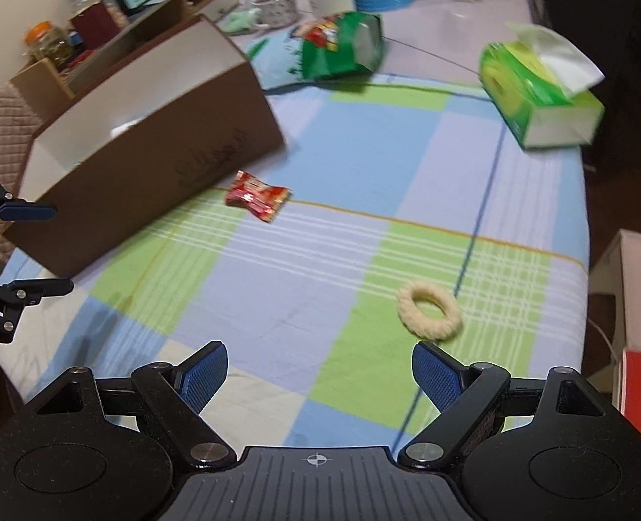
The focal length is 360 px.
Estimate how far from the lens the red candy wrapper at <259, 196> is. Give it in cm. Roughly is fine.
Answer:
36 cm.
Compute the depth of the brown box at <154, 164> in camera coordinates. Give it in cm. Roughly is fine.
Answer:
35 cm.
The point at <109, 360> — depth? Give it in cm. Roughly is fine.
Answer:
32 cm.
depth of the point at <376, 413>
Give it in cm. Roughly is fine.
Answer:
25 cm.
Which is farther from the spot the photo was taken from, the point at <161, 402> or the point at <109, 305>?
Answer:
The point at <109, 305>.
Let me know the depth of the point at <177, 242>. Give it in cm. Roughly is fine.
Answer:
37 cm.
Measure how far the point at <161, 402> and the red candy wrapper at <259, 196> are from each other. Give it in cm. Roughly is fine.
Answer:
31 cm.
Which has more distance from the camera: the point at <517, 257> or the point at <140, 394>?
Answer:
The point at <517, 257>.
